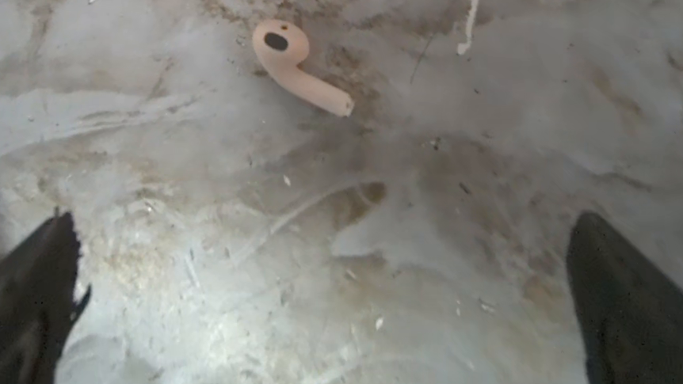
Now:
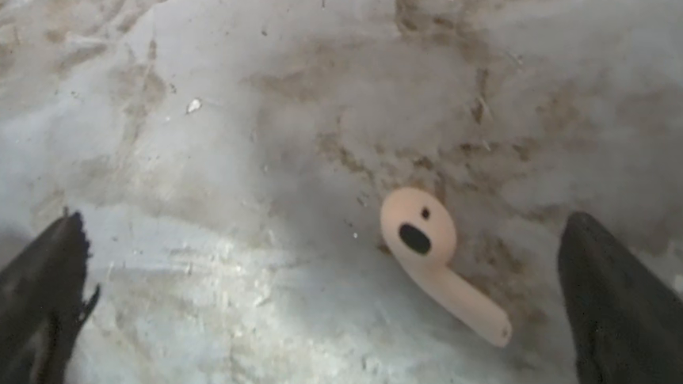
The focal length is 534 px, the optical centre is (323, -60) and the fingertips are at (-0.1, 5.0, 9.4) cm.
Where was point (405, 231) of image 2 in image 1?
[268, 39]
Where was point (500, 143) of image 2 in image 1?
out of view
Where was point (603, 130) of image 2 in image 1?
out of view
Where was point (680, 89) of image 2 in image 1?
out of view
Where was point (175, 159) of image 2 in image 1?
[81, 43]
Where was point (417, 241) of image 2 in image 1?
[276, 43]
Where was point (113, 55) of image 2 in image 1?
out of view
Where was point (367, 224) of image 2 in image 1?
[246, 58]
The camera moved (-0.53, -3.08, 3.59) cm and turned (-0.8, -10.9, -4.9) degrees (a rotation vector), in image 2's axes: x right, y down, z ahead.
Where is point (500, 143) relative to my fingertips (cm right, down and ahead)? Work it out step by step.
Same point in image 1: out of view, so can't triangulate
Estimated depth ≈ 11.4 cm
Right of the camera ≈ 3.8 cm
Down from the camera ≈ 4.1 cm
Offset = (right, down, depth) − fingertips = (3.8, 4.1, 11.4) − (-0.1, 5.0, 9.4) = (3.9, -0.9, 2.0) cm
Would closing now pinch that exact spot? no
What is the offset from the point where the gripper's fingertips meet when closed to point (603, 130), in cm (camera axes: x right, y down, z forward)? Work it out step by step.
Same point in image 1: out of view, so can't triangulate
Estimated depth ≈ 10.9 cm
Right of the camera ≈ 5.7 cm
Down from the camera ≈ 3.6 cm
Offset = (right, down, depth) − fingertips = (5.7, 3.6, 10.9) − (-0.1, 5.0, 9.4) = (5.8, -1.4, 1.5) cm
Would closing now pinch that exact spot? no
